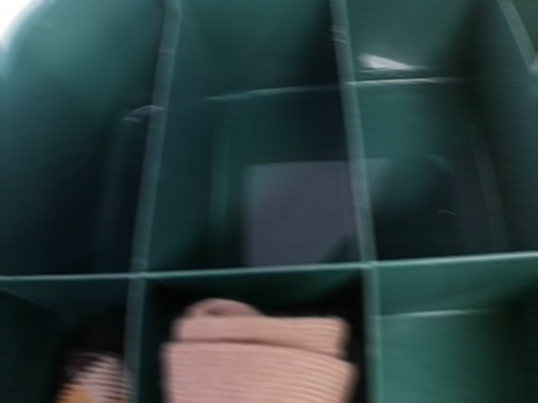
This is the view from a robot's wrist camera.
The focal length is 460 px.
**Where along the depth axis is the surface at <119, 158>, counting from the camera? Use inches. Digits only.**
8.3

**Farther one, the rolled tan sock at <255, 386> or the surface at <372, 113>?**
surface at <372, 113>

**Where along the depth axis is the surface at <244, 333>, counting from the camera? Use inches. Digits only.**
3.1

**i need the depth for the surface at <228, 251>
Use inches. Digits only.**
7.2

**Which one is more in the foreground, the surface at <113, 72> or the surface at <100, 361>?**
surface at <100, 361>

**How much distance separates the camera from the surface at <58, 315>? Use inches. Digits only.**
6.2

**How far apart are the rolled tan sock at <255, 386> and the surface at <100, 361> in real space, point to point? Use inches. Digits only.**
2.9

